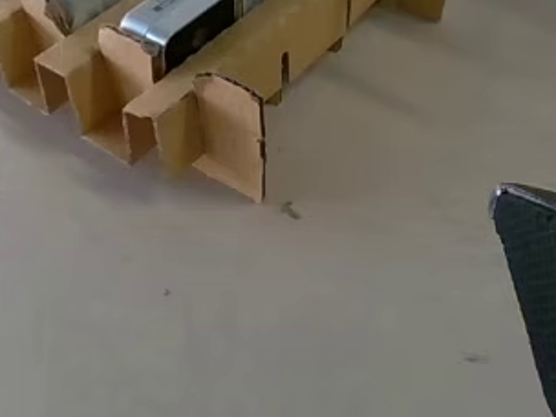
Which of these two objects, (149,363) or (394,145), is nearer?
(149,363)

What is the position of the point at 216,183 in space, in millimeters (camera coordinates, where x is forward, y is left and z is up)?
(258, 22, 9)

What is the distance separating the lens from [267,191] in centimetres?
25.6

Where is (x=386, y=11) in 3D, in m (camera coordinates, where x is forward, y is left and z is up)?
(0.334, -0.049, 0.090)

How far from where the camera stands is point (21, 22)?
11.02 inches

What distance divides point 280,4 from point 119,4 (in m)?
0.062

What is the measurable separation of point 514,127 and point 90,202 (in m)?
0.158

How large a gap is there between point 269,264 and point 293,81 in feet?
0.315

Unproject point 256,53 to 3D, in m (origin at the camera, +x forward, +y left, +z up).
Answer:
(0.260, 0.008, 0.056)

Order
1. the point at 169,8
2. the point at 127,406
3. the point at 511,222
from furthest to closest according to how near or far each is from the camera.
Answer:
the point at 169,8, the point at 127,406, the point at 511,222

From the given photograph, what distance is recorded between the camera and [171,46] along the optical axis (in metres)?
0.244

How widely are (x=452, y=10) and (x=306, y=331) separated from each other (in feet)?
0.607

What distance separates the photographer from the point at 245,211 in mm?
249

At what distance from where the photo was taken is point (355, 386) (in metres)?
0.207

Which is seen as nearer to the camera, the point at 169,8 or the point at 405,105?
the point at 169,8

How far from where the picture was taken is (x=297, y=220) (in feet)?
0.812

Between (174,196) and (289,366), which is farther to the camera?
(174,196)

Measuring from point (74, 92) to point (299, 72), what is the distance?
9.0cm

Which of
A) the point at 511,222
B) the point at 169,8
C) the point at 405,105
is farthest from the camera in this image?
the point at 405,105

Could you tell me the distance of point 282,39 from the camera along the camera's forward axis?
0.270 metres

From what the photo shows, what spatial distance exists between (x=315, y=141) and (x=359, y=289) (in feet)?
0.224

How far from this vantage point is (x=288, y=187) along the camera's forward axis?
0.257m

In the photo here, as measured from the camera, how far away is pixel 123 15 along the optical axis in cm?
26.9
